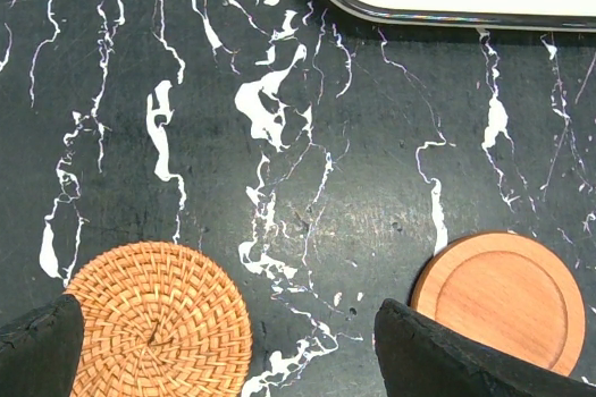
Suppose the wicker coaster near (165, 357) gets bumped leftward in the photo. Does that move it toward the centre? no
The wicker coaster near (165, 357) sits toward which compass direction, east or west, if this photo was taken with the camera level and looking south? east
